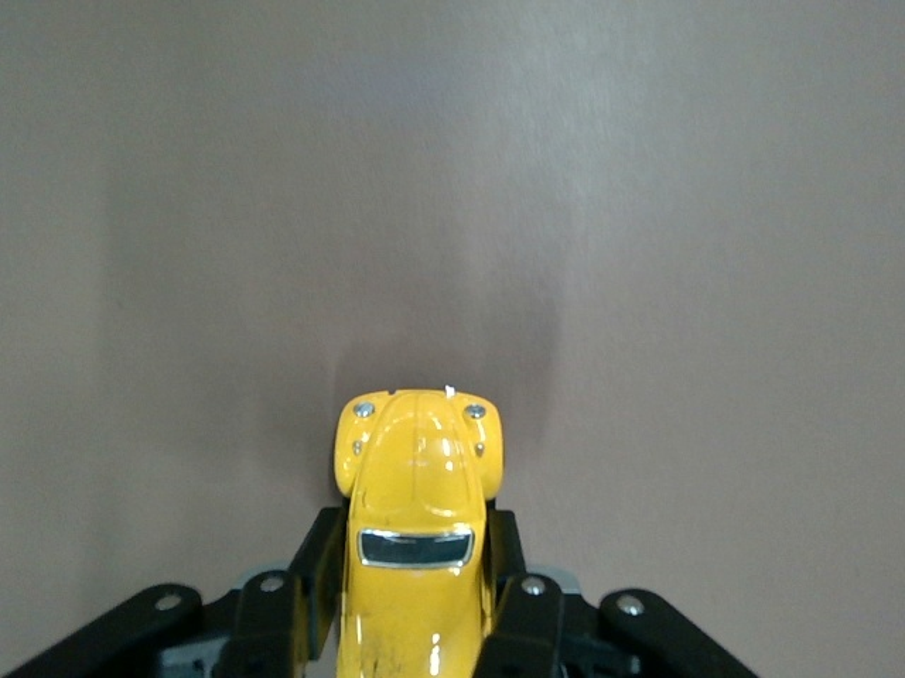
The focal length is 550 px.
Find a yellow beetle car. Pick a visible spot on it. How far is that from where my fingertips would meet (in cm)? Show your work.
Where the fingertips would meet: at (420, 540), depth ≈ 16.4 cm
Yellow beetle car: at (419, 452), depth ≈ 13.5 cm
Forward = object depth - fingertip depth = 13.5 - 16.4 = -2.9 cm
Right of the fingertips ≈ 0.2 cm
Down from the fingertips ≈ -3.2 cm
Straight-line distance = √(forward² + right² + down²) = √((-2.9)² + 0.2² + (-3.2)²) = 4.3 cm
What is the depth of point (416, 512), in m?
0.130
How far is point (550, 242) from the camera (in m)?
0.168
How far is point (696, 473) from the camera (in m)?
0.173
